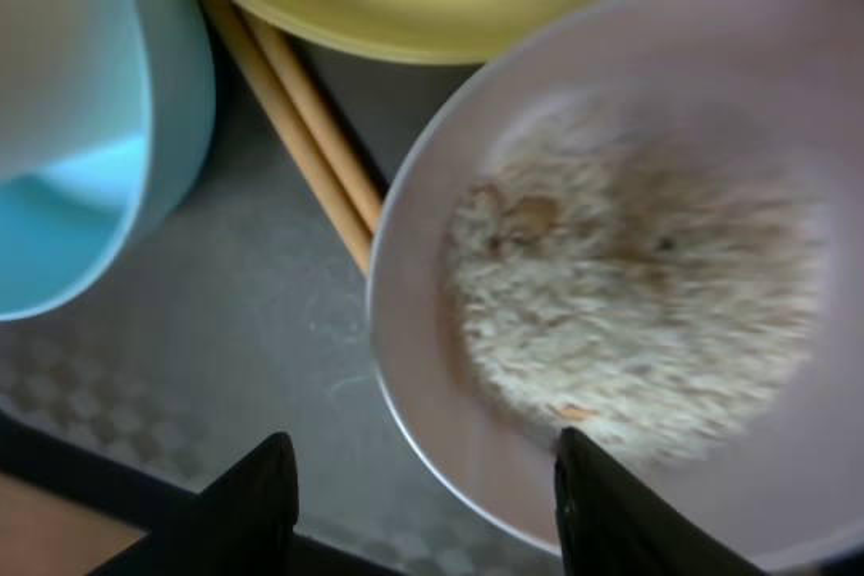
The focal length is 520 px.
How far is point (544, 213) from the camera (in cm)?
14.3
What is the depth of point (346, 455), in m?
0.18
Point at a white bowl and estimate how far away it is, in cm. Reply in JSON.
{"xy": [420, 384], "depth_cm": 15.1}
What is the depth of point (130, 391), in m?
0.19
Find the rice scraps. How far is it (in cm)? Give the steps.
Pixel: (637, 296)
Edge pixels: (454, 210), (799, 363)
Apparent size = √((799 - 454)² + (363 - 210)²) = 377 px
Actual size ≈ 10.6 cm
Depth = focal length · actual size / apparent size = 520 · 10.6 / 377 = 14.6 cm
